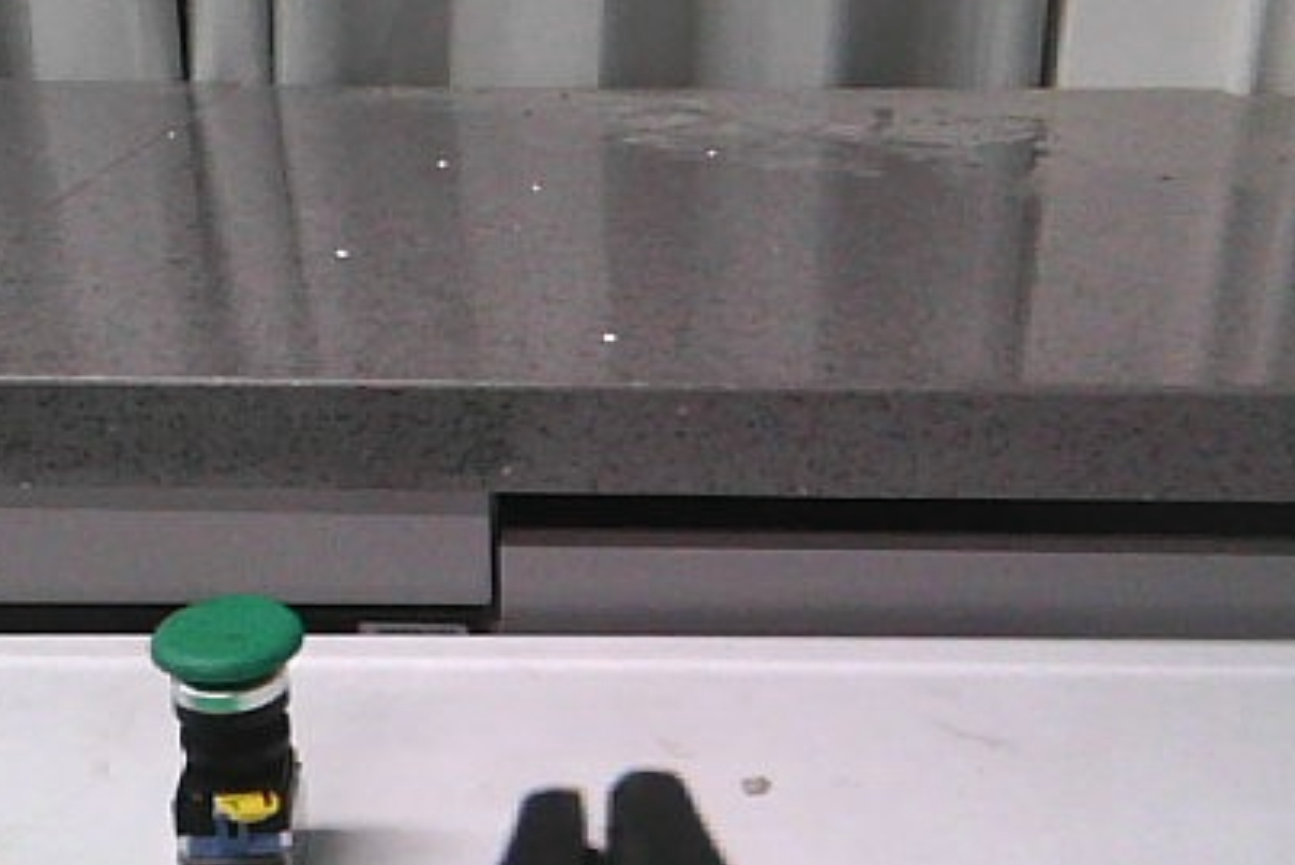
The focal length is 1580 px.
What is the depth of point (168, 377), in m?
0.53
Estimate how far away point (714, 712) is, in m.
0.52
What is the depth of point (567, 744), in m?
0.50
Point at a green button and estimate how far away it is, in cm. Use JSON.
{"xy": [229, 641], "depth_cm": 40.2}
